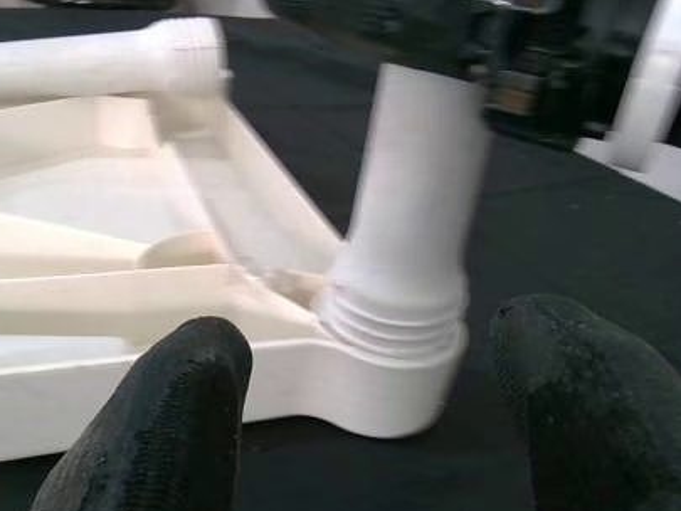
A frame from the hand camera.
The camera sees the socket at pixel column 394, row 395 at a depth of 25.4 cm.
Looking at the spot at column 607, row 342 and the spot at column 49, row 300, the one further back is the spot at column 49, row 300.
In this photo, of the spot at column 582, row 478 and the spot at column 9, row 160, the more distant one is the spot at column 9, row 160.
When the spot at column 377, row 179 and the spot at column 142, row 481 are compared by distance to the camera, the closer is the spot at column 142, row 481.
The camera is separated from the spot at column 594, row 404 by 7.2 cm.
